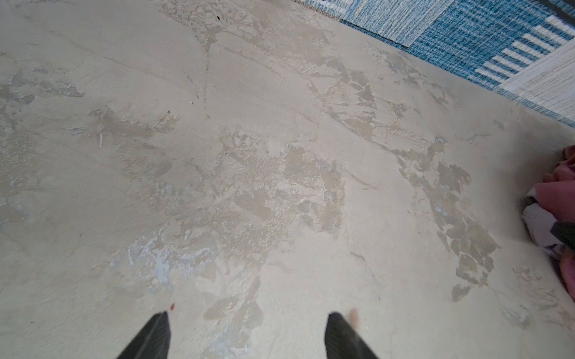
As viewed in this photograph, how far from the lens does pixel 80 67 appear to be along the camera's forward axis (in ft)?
0.690

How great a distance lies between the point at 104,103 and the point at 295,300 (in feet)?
0.775

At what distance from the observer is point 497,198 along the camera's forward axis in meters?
0.409

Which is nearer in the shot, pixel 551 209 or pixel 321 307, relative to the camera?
pixel 321 307

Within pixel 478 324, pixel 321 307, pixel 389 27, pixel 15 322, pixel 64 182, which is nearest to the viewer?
pixel 15 322

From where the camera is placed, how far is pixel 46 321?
0.484ft

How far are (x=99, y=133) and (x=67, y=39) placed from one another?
98mm

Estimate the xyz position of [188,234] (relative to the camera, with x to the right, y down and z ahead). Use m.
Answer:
(-0.084, 0.043, 0.206)

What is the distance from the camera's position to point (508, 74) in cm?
52.9

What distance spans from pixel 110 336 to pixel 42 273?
6.2cm

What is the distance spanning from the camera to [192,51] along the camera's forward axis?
0.270m

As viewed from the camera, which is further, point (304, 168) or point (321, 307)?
point (304, 168)

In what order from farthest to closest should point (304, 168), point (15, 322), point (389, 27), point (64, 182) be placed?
point (389, 27), point (304, 168), point (64, 182), point (15, 322)

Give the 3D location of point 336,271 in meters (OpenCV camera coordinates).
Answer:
(0.045, 0.083, 0.257)

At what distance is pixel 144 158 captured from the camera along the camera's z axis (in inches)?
8.27

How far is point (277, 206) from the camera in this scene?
252 millimetres

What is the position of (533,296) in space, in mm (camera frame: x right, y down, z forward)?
(298, 136, 367)

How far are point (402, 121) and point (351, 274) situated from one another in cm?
22.0

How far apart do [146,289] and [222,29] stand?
0.896 feet

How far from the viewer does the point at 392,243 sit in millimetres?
299

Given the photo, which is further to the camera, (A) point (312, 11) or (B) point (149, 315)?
(A) point (312, 11)

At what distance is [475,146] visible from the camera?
43.1 cm

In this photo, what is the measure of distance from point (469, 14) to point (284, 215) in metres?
0.415
